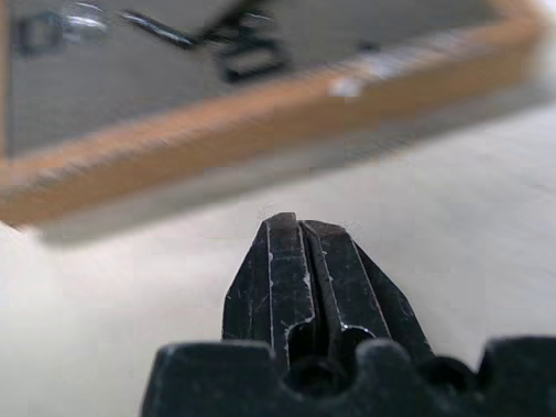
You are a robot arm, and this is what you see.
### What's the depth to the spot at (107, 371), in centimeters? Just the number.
10.9

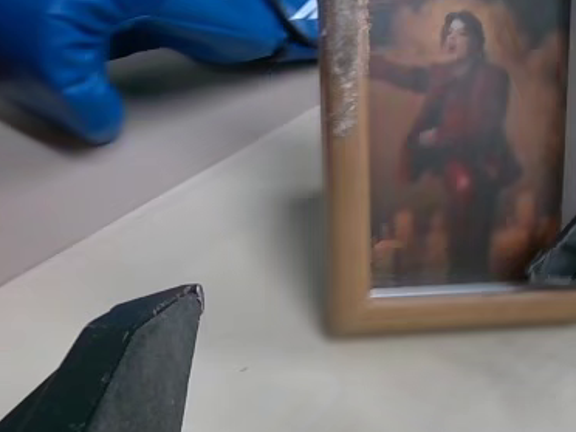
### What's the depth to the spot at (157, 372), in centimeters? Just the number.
8.4

